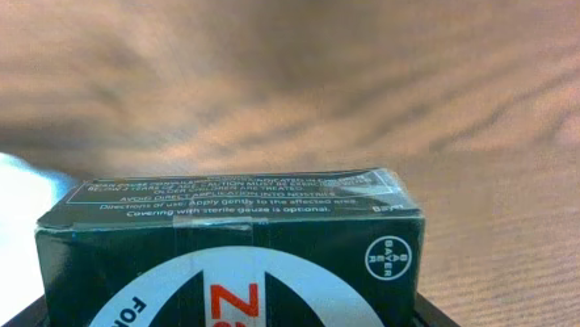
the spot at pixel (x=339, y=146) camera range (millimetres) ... 260
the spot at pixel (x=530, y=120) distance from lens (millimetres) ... 277
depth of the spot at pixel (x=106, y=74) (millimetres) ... 240
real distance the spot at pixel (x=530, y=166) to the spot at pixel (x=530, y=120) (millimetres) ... 28
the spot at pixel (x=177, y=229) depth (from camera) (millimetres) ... 66
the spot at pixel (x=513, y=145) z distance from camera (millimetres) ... 275
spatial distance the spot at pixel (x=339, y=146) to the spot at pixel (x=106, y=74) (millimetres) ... 145
